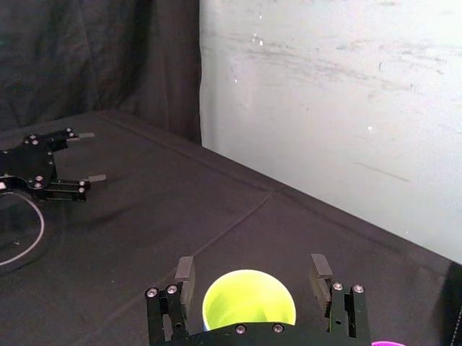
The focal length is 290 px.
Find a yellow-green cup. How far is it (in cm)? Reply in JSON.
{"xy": [248, 305], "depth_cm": 23.3}
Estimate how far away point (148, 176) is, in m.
0.51
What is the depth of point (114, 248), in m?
0.36
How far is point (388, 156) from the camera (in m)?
0.61
